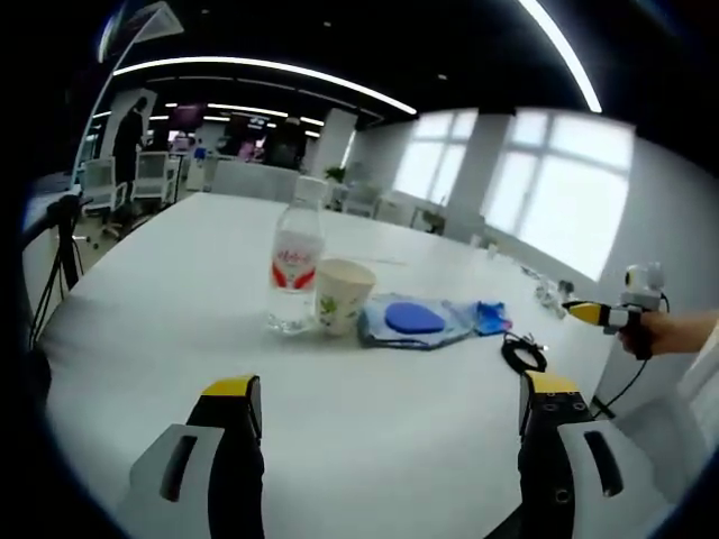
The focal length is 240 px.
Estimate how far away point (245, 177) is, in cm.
93.0
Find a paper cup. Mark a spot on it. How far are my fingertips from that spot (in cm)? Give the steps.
Where the fingertips would meet: pixel (379, 369), depth ~ 12.4 cm
Paper cup: pixel (343, 285), depth ~ 26.0 cm
Ahead = object depth - fingertip depth = 26.0 - 12.4 = 13.6 cm
Right of the fingertips ~ -4.3 cm
Down from the fingertips ~ -4.1 cm
Total distance = sqrt(ahead**2 + right**2 + down**2) = sqrt(13.6**2 + (-4.3)**2 + (-4.1)**2) = 14.8 cm
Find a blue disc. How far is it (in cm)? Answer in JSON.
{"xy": [410, 319], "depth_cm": 36.7}
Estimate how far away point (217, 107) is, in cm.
326.2
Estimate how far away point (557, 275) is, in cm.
193.0
